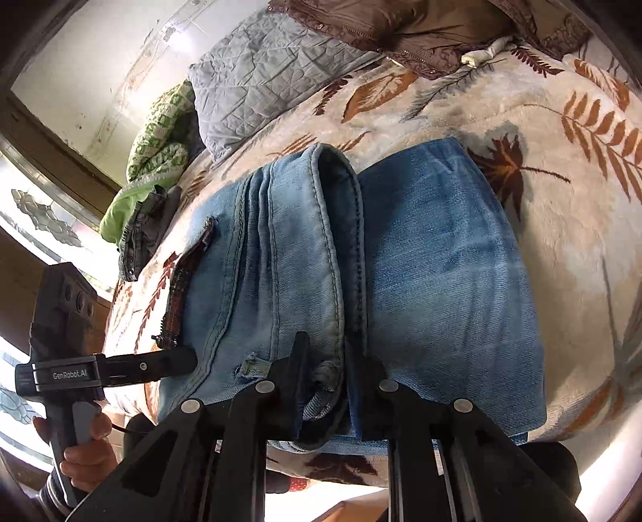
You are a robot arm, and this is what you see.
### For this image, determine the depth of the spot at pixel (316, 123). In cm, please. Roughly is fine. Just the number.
33

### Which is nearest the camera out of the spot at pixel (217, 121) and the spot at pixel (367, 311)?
spot at pixel (367, 311)

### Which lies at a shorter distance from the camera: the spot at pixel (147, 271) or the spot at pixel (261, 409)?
spot at pixel (261, 409)

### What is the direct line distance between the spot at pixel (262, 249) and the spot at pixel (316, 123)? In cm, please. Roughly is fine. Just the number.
29

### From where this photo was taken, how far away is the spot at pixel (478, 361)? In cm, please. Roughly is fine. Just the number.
8

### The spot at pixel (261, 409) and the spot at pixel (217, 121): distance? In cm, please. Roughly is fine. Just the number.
59

